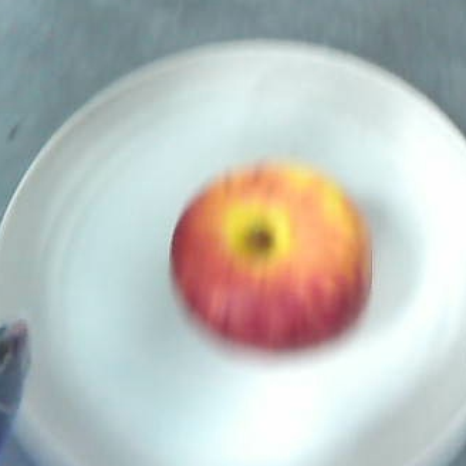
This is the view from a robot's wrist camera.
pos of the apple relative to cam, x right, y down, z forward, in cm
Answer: (0.5, 1.0, 19.8)
